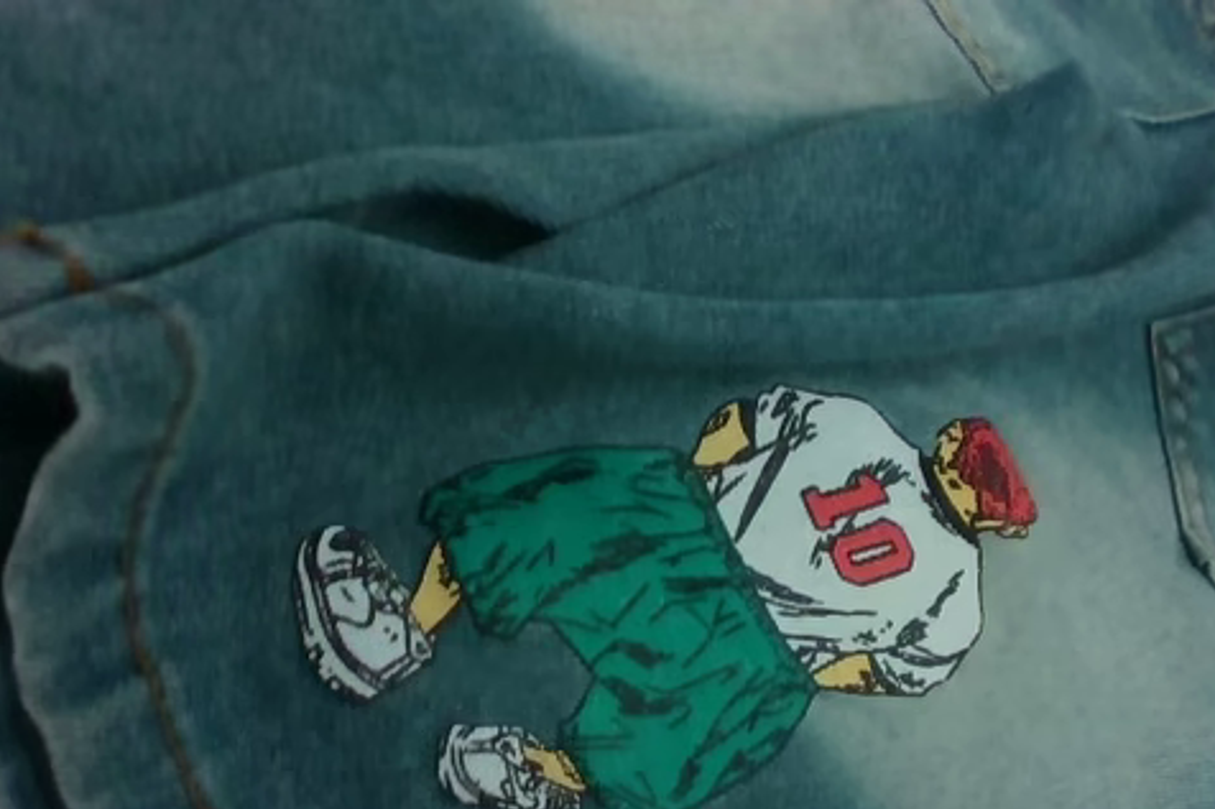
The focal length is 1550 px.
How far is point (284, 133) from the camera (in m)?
0.239
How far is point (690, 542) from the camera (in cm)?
25.2
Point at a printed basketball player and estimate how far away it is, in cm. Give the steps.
Pixel: (764, 572)
Endpoints: (638, 451), (725, 787)
Apparent size = sqrt((725 - 638)^2 + (787 - 451)^2) = 347 px
True size: about 5.7 cm
Distance from the camera = focal length * true size / apparent size = 1550 * 5.7 / 347 = 25.5 cm
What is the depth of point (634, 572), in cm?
24.3
